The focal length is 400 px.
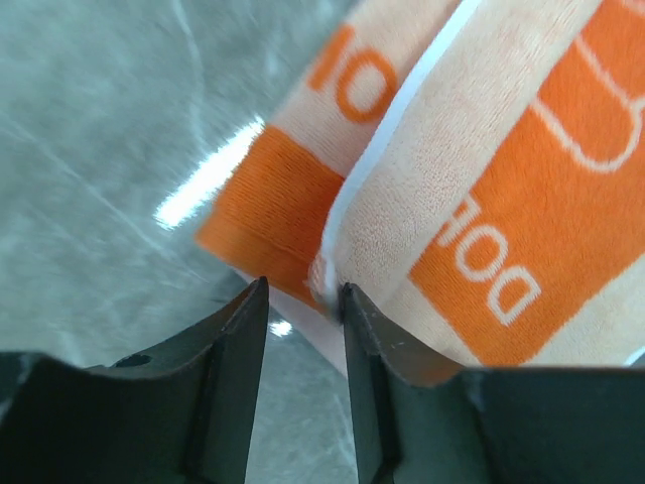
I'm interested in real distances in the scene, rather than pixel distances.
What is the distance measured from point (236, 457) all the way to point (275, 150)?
11.7 cm

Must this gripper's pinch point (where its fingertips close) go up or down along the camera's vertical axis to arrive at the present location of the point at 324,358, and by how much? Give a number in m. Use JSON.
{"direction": "down", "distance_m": 0.038}

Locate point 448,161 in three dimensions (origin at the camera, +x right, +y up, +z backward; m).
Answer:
(0.055, 0.036, -0.170)

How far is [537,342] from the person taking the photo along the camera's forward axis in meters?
0.20

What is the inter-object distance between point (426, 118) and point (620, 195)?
0.10 m

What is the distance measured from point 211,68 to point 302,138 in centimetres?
4.7

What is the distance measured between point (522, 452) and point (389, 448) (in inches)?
1.41

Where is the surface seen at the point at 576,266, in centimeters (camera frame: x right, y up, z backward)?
(12.4, -1.1, -18.9)

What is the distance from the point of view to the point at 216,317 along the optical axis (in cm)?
10.6

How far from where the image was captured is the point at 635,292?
0.20 meters

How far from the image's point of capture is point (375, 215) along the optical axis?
0.556 ft

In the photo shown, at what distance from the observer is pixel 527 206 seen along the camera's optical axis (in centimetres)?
18.0

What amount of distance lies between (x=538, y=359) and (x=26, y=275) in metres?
0.24

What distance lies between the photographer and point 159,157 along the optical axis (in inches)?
6.55

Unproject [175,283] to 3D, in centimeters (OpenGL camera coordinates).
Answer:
(-6.6, -1.8, -17.8)

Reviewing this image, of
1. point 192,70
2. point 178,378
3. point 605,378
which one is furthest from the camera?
point 192,70

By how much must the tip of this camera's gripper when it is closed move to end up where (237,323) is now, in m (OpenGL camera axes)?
(-0.016, -0.002, 0.048)

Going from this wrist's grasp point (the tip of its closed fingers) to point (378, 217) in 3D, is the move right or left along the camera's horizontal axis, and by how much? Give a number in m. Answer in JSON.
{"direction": "right", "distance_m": 0.031}

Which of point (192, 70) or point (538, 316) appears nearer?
point (192, 70)

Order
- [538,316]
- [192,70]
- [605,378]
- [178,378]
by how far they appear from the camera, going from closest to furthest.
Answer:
[605,378], [178,378], [192,70], [538,316]

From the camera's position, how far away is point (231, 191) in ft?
0.56

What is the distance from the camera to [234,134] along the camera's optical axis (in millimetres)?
167

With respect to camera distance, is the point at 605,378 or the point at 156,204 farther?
the point at 156,204

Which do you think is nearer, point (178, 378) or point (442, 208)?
point (178, 378)

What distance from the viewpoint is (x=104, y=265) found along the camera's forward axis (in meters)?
0.17

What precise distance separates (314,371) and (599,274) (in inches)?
5.80

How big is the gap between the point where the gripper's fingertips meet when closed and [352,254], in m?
0.03
